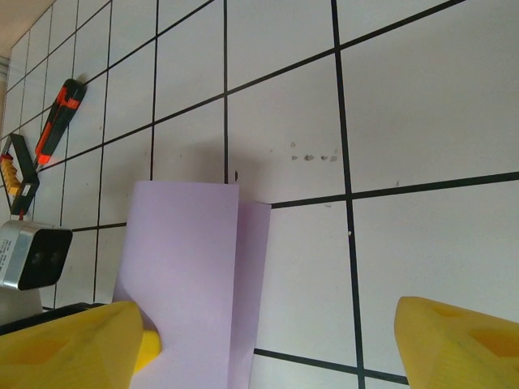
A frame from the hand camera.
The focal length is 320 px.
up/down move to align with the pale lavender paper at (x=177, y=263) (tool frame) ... 6 centimetres down
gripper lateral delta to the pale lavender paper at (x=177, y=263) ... 6 centimetres left
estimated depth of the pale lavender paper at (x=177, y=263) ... 21 centimetres
